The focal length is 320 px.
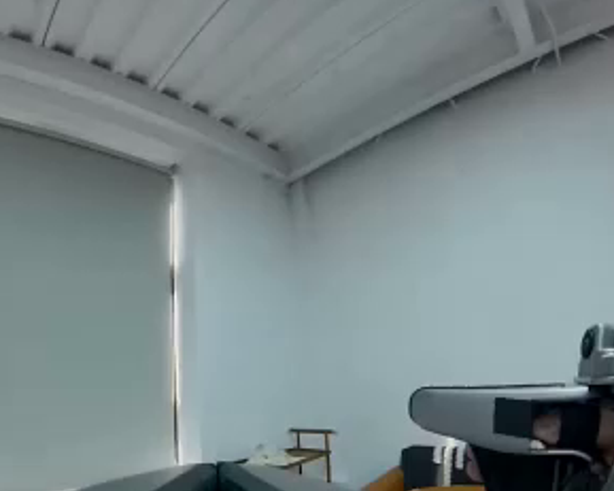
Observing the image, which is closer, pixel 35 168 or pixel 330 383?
pixel 35 168

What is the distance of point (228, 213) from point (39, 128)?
1462 millimetres

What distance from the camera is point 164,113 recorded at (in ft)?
6.90

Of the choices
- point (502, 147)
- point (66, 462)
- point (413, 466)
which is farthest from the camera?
point (502, 147)

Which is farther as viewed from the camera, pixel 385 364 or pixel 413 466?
pixel 385 364

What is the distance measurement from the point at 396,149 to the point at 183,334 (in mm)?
2254

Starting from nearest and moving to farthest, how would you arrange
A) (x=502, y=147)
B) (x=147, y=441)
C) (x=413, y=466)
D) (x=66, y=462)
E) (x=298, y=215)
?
(x=66, y=462)
(x=147, y=441)
(x=413, y=466)
(x=502, y=147)
(x=298, y=215)

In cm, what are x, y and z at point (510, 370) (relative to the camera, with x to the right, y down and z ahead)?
(135.4, 74.1, 192.7)

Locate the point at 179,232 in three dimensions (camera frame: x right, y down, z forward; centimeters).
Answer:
(-88.9, -11.0, 217.6)

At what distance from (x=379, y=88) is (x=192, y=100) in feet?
4.75

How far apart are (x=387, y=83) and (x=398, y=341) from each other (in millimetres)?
1961

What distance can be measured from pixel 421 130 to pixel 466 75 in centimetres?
56.1

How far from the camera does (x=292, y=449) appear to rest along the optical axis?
2080mm

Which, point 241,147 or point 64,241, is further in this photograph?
point 241,147

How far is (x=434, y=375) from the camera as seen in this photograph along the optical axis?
217.6 centimetres

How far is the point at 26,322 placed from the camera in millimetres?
1214

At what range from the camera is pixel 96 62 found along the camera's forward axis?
174.4 cm

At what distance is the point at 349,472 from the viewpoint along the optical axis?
2.19m

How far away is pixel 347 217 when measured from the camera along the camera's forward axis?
2.90 metres

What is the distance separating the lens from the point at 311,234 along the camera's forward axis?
9.974ft

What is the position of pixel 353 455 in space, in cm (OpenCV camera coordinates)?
(43.9, 159.9, 223.0)

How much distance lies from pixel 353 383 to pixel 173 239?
178.2 cm

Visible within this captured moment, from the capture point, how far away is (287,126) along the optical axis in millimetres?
2828
